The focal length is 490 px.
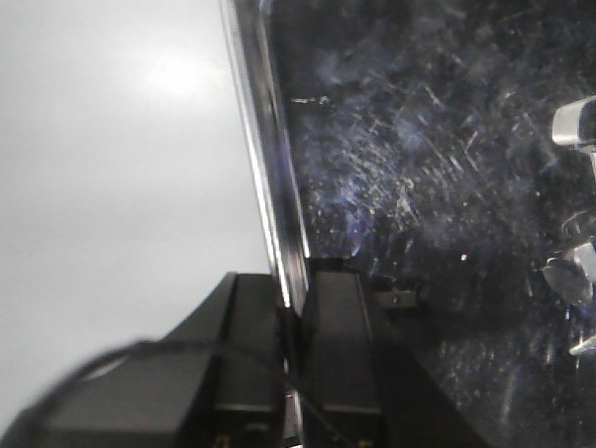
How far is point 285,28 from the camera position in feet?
0.519

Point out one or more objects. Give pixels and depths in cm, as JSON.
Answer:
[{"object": "shallow scratched silver steel tray", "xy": [428, 183], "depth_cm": 16.6}]

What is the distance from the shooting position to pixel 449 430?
6.9 cm

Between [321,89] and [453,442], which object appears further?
[321,89]

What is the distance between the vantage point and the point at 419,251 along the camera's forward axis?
0.551 ft

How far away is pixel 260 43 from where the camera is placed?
160 millimetres

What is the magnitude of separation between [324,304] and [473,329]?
3.56 inches

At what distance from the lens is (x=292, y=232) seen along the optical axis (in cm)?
16.0

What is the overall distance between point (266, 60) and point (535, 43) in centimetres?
8.9

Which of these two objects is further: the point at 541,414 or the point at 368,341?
the point at 541,414

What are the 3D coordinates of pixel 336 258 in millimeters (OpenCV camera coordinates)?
(13, 11, 166)

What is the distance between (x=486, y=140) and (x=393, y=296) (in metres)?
0.061

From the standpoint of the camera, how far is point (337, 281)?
111 mm

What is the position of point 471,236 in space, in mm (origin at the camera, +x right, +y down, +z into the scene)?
(59, 4, 168)

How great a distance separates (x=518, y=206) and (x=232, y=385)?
0.414ft

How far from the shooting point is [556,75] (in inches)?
6.43

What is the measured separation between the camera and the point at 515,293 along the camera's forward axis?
17.1 cm
